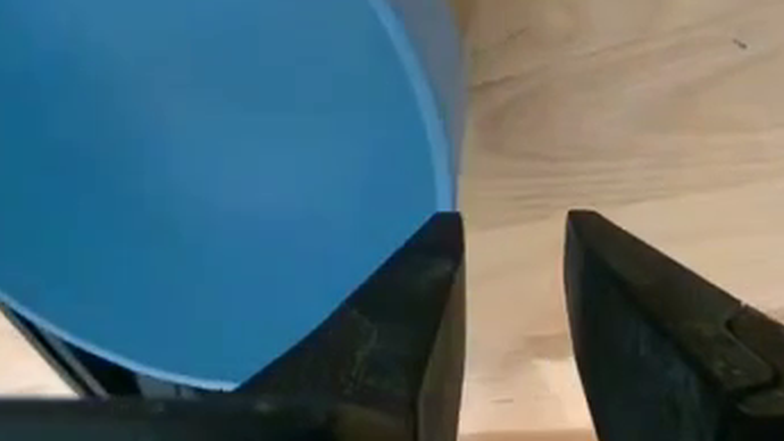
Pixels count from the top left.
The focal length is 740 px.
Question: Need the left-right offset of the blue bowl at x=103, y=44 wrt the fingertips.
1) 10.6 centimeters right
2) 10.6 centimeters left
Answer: 2

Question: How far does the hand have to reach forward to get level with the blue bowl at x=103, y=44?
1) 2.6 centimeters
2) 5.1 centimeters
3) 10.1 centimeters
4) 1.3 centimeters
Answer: 3

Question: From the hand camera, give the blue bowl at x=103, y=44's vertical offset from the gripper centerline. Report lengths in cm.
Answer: 0.5 centimeters up

